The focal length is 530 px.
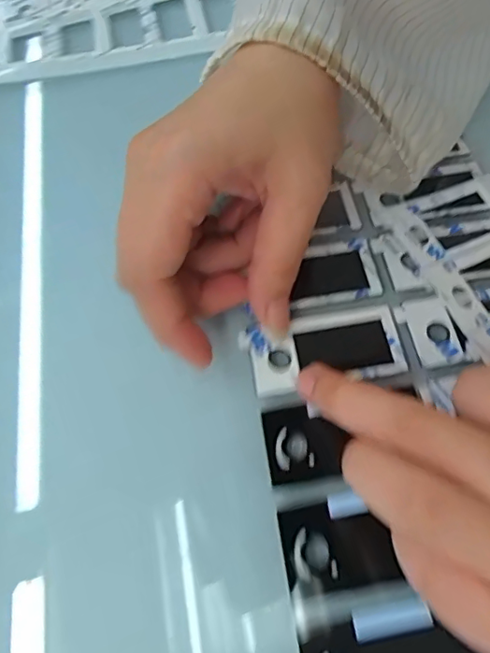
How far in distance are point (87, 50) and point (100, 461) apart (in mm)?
668

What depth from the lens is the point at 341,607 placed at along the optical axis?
0.187 m

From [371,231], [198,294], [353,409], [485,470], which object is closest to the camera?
[485,470]

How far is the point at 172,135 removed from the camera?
170mm

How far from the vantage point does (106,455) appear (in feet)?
2.750

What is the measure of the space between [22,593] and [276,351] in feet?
2.613

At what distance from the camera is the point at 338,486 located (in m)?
0.200

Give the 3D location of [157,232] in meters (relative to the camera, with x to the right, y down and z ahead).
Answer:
(-0.029, -0.033, 0.177)

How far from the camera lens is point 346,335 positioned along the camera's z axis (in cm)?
21.8

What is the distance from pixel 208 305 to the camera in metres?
0.214

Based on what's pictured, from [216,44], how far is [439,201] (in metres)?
0.162

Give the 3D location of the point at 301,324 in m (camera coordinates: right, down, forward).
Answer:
(0.023, -0.003, 0.220)

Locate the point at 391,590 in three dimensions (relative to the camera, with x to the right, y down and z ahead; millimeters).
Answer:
(47, 81, 189)

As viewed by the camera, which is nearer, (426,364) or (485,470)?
(485,470)

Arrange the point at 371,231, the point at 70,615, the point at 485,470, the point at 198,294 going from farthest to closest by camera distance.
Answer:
the point at 70,615
the point at 371,231
the point at 198,294
the point at 485,470

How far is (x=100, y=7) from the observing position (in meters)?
0.294

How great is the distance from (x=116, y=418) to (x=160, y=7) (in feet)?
2.126

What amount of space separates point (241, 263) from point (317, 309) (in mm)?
37

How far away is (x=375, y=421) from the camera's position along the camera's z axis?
17.0cm

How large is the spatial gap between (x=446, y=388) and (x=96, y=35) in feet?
0.879

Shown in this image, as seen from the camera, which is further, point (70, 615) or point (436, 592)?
point (70, 615)

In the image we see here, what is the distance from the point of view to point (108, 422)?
840 mm

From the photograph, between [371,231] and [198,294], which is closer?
[198,294]
